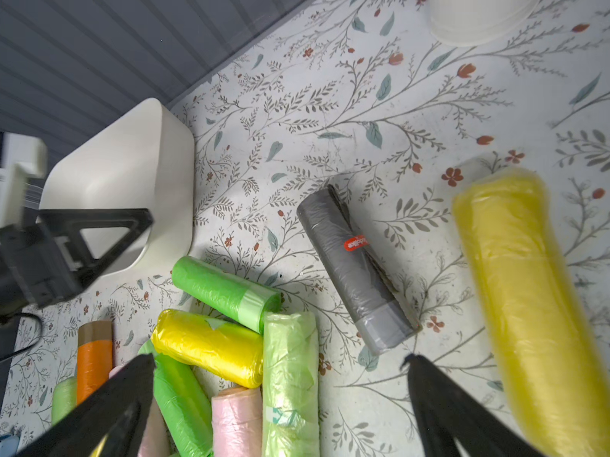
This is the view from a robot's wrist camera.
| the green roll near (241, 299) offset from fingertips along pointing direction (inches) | 5.9 |
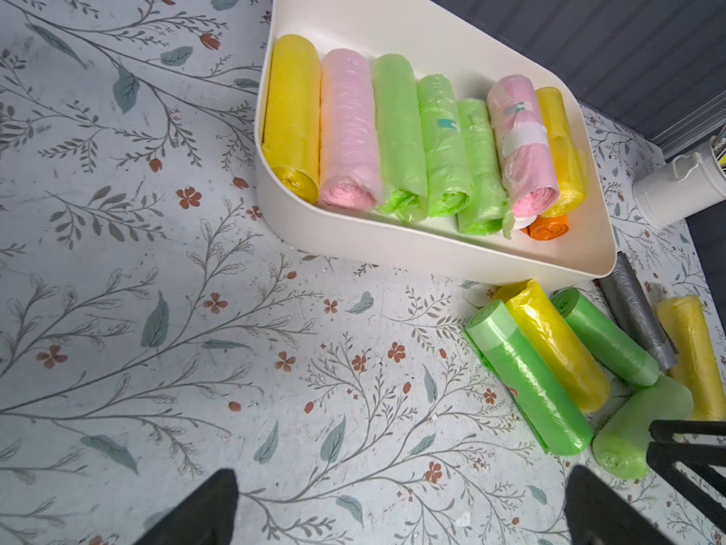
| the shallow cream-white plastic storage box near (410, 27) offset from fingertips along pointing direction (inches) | 14.4 |
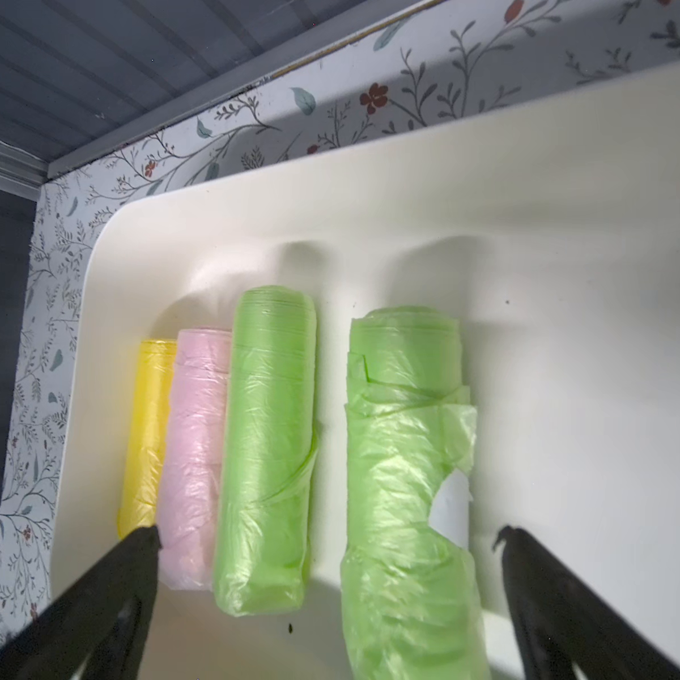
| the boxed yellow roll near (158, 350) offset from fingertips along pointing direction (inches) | 6.2 |
